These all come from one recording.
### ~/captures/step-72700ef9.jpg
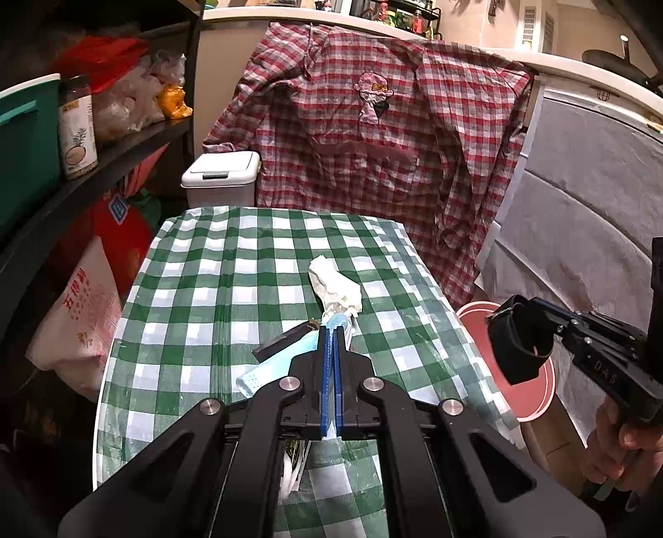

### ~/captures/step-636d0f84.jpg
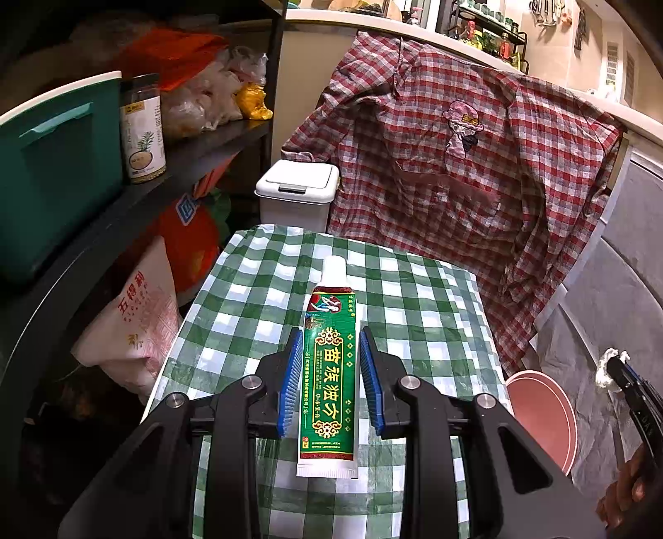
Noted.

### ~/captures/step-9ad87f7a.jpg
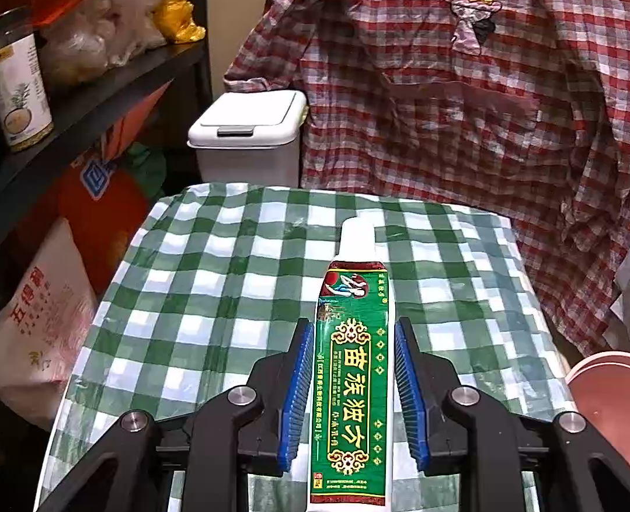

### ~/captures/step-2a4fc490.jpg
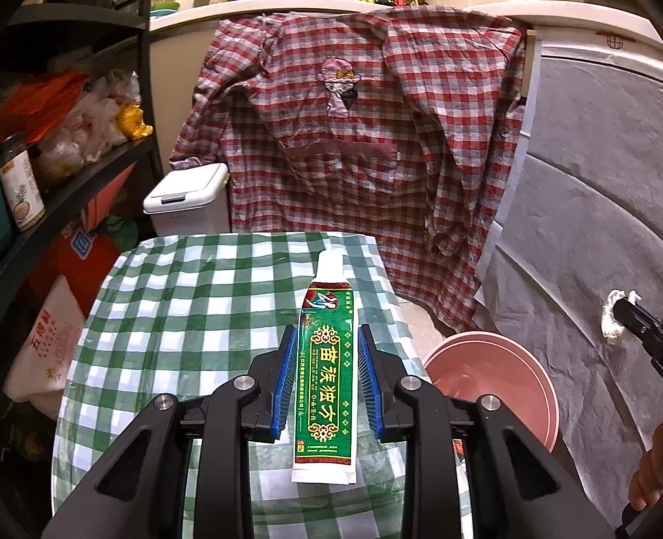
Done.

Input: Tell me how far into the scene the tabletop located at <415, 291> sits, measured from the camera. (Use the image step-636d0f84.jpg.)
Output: 41.4 centimeters.
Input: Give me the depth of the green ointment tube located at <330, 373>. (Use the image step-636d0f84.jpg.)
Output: 10.5 centimeters.
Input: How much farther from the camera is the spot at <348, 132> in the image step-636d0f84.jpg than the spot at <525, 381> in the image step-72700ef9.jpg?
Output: 50.3 centimeters.
